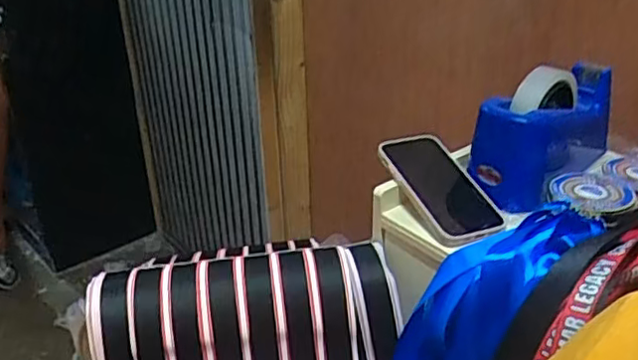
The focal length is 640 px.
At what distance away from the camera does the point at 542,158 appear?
676 millimetres

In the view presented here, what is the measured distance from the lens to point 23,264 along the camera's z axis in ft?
6.586

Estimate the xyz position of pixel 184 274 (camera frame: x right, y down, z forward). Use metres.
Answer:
(-0.133, 0.094, 0.635)

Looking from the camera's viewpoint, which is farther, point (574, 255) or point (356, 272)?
point (356, 272)

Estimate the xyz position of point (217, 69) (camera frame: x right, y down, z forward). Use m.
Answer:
(-0.242, -0.264, 1.533)

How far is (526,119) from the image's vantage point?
0.644 metres

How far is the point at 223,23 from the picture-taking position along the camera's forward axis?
49.52 inches

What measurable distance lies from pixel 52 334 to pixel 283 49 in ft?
3.384

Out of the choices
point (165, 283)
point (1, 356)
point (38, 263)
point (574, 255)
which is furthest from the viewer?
point (38, 263)

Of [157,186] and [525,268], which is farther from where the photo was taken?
[157,186]

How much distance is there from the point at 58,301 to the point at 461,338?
1.542m

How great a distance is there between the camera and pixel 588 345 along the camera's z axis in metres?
0.287

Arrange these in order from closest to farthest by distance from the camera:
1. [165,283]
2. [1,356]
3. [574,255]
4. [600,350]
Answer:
[600,350] < [574,255] < [165,283] < [1,356]

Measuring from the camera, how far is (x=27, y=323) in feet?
5.794

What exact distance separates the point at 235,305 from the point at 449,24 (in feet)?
2.159

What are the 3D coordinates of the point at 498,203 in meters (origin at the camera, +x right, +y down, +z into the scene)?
(0.185, 0.024, 0.665)

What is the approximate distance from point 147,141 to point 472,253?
6.185 ft

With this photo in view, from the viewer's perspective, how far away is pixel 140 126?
2321mm

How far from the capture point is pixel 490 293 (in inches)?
21.70

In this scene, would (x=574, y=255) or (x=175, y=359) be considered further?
(x=175, y=359)

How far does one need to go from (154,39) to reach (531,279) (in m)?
1.795

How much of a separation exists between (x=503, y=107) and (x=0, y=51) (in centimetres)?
163.0

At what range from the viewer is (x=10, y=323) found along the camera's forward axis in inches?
68.79
